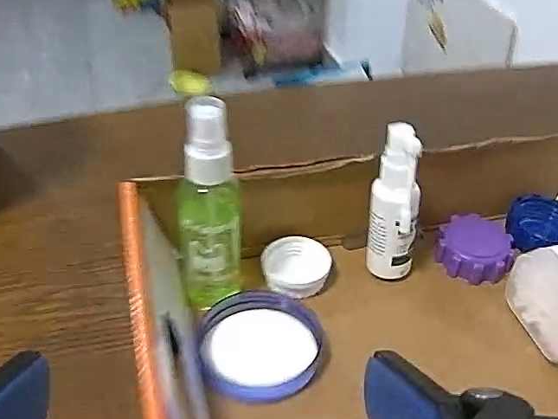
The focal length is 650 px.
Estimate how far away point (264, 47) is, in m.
2.08
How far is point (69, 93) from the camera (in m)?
2.11
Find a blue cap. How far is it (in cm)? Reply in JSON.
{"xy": [543, 220], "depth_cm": 39.1}
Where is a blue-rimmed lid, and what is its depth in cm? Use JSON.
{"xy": [260, 345], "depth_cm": 34.1}
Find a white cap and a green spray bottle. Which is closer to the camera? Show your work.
White cap: at (297, 266), depth ≈ 37.7 cm
Green spray bottle: at (208, 214), depth ≈ 32.9 cm
Comparison: 32.9 < 37.7
Closer to the camera: green spray bottle
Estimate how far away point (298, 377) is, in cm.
32.1
